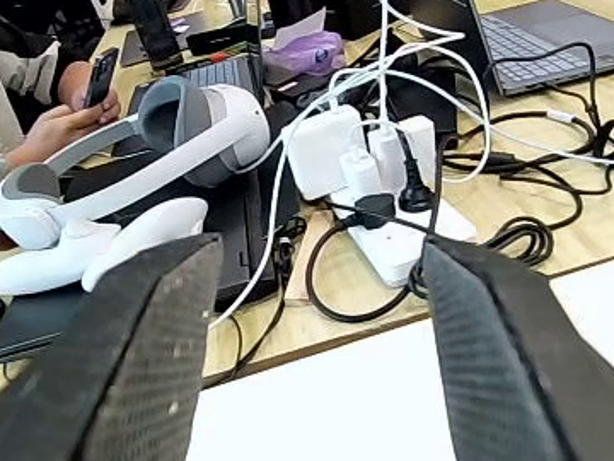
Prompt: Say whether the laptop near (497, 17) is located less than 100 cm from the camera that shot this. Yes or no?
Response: Yes

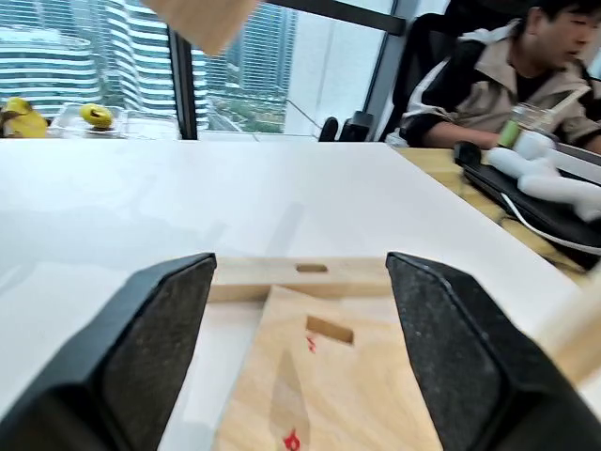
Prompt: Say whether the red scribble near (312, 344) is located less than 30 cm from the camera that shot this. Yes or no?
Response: Yes

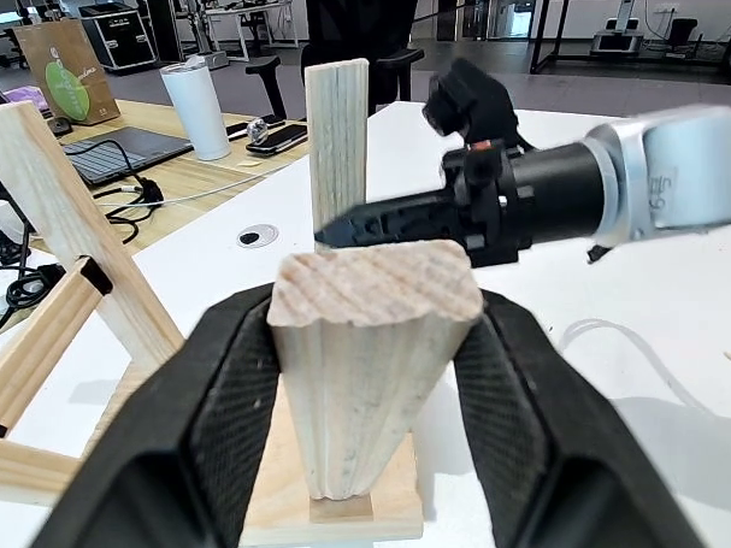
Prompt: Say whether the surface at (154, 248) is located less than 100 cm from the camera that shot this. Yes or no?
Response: Yes

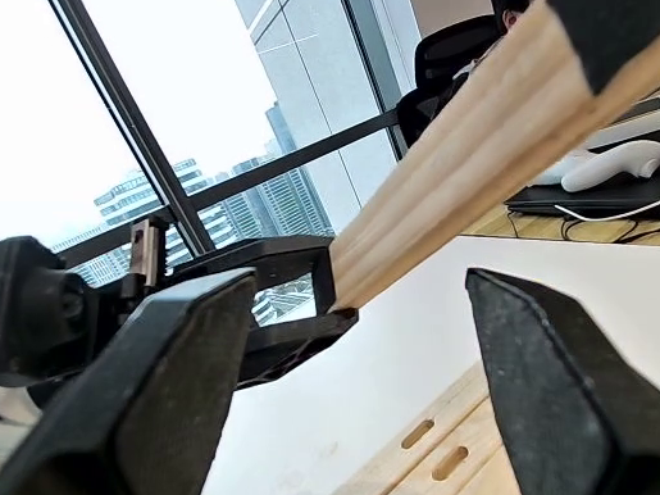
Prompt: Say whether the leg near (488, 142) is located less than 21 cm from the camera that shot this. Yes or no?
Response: Yes

